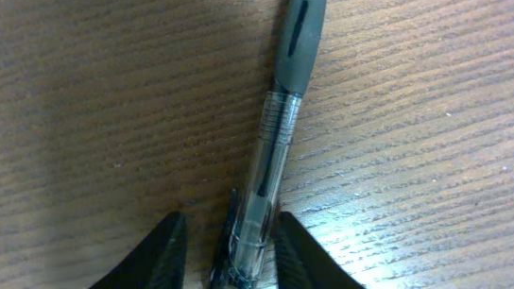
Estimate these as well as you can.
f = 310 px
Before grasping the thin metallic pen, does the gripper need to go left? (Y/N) N
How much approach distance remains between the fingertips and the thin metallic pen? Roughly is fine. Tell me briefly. Approximately 12mm.
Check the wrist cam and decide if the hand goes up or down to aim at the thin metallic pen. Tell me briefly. Up, toward the thin metallic pen.
